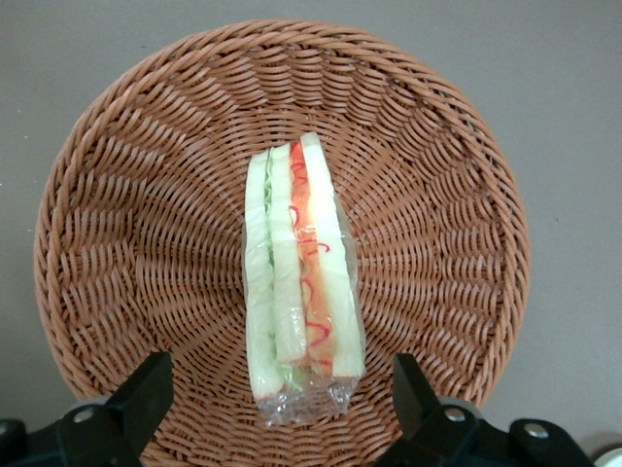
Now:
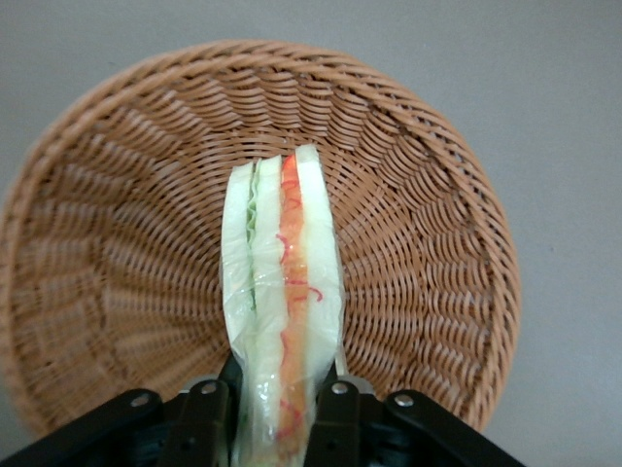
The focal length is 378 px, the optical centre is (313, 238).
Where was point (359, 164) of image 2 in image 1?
[376, 139]
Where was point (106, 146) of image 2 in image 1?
[143, 120]
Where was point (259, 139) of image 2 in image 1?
[282, 116]
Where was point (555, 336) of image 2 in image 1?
[561, 302]
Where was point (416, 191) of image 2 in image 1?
[431, 162]
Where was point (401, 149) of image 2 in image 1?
[418, 121]
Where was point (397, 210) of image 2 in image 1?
[412, 182]
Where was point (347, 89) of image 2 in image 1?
[368, 63]
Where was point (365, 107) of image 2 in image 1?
[384, 81]
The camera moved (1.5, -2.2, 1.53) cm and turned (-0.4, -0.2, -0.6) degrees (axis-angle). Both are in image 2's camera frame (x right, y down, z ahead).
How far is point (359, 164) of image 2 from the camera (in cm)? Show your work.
Same point in image 1: (376, 139)
Lens distortion: small
Corrected for the turn = (376, 139) rotated by (0.4, 0.2, 0.6) degrees = (379, 137)
Disparity in y = 137 − 164 = -27 px
Pixels from centre = 137 − 238 = -101 px
Depth = (focal length × move down − pixels from centre × move ahead) ÷ disparity = (378 × (-2.2) − (-101) × 1.53) ÷ (-27) = (-831.6 − (-154.53)) ÷ (-27) = -677.07 ÷ (-27) = 25.1 cm
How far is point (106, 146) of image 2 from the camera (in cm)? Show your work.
Same point in image 1: (143, 120)
Lens distortion: small
Corrected for the turn = (143, 120) rotated by (0.4, 0.2, 0.6) degrees = (145, 116)
Disparity in x = 145 − 106 = 39 px
Pixels from centre = 145 − 313 = -168 px
Depth = (focal length × move right − pixels from centre × move ahead) ÷ disparity = (378 × 1.5 − (-168) × 1.53) ÷ 39 = (567 − (-257.04)) ÷ 39 = 824.04 ÷ 39 = 21.1 cm
